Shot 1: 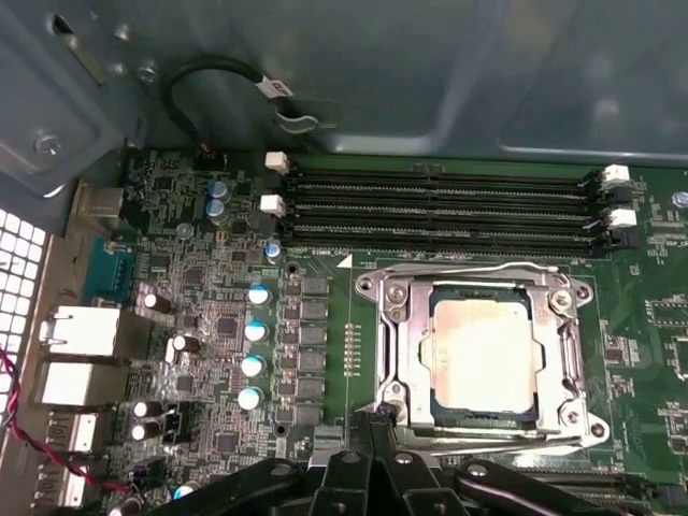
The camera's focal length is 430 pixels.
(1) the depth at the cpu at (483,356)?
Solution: The cpu at (483,356) sits about 17.0 centimetres away.
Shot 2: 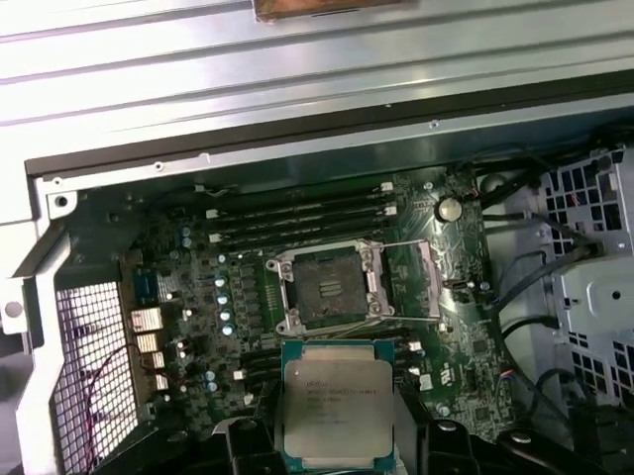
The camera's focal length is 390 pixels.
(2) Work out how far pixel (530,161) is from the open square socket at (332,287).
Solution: Around 21.5 centimetres, point to point.
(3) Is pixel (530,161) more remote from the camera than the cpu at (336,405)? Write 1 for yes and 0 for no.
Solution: 1
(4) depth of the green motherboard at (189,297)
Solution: The green motherboard at (189,297) sits about 33.8 centimetres away.
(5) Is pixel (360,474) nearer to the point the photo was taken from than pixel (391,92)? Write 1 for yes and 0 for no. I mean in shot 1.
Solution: 1
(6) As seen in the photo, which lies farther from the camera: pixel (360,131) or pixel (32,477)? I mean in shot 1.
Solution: Pixel (360,131) is further away.
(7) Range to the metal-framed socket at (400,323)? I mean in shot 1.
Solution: Somewhere near 17.6 centimetres.
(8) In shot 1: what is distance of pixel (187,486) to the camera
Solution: Roughly 15.7 centimetres.
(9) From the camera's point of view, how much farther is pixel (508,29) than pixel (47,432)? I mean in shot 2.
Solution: About 18.4 centimetres.
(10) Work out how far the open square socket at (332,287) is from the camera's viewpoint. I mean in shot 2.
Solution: 33.9 centimetres or so.
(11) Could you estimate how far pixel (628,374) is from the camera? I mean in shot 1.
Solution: It's roughly 17.6 centimetres from the lens.
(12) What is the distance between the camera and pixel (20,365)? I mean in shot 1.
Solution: The depth is 14.1 centimetres.
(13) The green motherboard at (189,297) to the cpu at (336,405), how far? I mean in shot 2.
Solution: 22.0 centimetres or so.
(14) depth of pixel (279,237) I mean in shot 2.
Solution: Depth: 34.0 centimetres.
